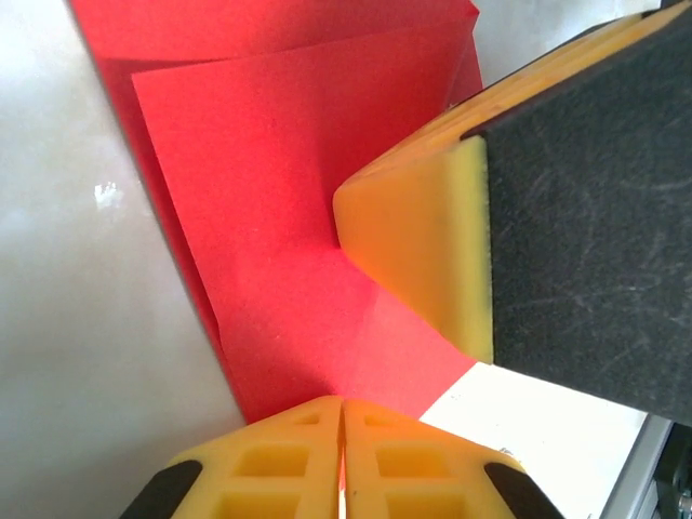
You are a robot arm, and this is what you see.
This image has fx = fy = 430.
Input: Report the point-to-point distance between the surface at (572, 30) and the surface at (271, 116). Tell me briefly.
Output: It's about 13.5 cm.
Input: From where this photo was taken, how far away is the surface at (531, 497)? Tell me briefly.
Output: Looks like 5.5 cm.
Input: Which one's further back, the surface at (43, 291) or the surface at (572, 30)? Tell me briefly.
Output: The surface at (572, 30) lies farther out.
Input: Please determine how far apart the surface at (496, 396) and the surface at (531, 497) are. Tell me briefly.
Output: Looks like 9.1 cm.
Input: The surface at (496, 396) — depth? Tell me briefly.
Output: That's 14.1 cm.
